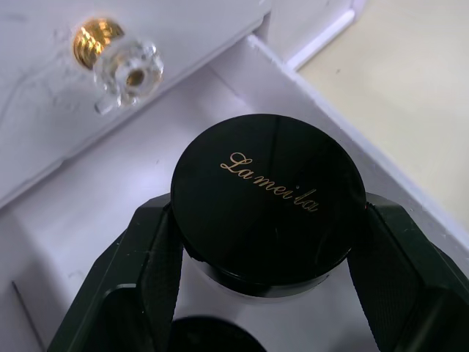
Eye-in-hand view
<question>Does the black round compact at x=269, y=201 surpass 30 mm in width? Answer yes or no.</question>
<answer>Yes</answer>
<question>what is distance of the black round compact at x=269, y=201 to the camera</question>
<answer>3.0 in</answer>
